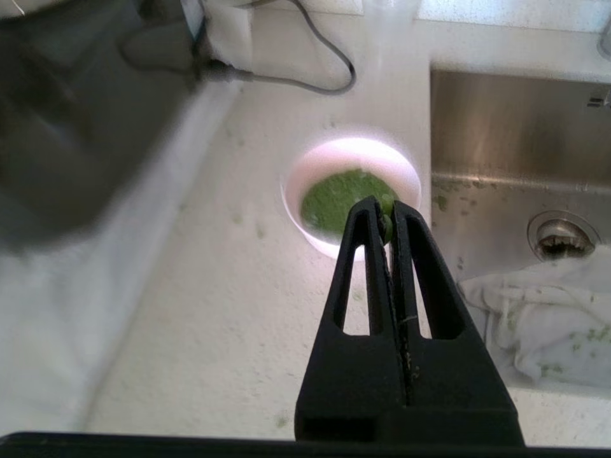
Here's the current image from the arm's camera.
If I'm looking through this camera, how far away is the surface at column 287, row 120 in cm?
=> Roughly 50.5 cm.
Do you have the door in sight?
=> No
